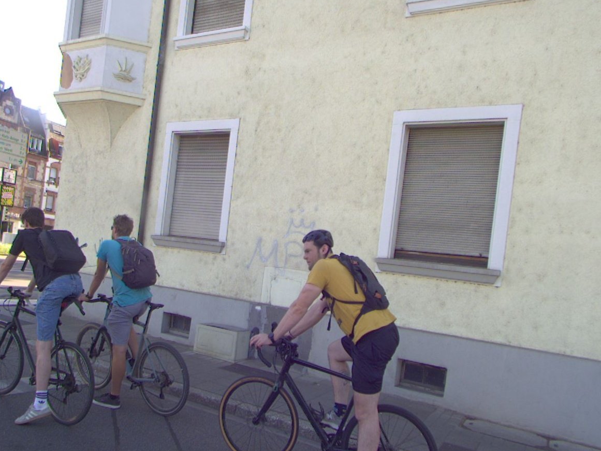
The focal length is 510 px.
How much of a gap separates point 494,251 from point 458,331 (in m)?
1.01

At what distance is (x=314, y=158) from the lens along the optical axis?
753 centimetres

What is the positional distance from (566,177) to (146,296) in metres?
4.82

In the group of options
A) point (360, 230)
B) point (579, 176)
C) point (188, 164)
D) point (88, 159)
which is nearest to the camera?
point (579, 176)

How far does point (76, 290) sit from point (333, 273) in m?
2.26

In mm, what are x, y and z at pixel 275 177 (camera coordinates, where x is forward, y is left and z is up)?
(7839, 400, 693)

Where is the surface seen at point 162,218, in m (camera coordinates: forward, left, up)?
(8.74, 2.41, 0.13)

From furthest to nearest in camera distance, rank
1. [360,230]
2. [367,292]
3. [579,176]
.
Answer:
[360,230] → [579,176] → [367,292]

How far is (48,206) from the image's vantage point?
214 ft

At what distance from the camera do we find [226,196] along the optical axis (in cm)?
815

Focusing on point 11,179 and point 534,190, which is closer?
point 534,190

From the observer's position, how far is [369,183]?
7.13m

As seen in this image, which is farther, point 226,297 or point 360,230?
point 226,297

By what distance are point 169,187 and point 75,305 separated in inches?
184

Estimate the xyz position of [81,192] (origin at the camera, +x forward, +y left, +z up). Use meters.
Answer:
(9.75, 4.31, 0.63)

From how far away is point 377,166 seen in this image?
712 cm

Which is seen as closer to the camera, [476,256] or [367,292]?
[367,292]

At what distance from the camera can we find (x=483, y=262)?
6577mm

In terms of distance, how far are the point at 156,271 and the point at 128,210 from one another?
15.0 feet

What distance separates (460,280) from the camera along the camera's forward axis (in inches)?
252

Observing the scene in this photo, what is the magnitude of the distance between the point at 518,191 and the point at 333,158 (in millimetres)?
2424

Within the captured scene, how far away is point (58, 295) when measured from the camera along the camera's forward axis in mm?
4112

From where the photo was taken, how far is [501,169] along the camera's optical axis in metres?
6.44
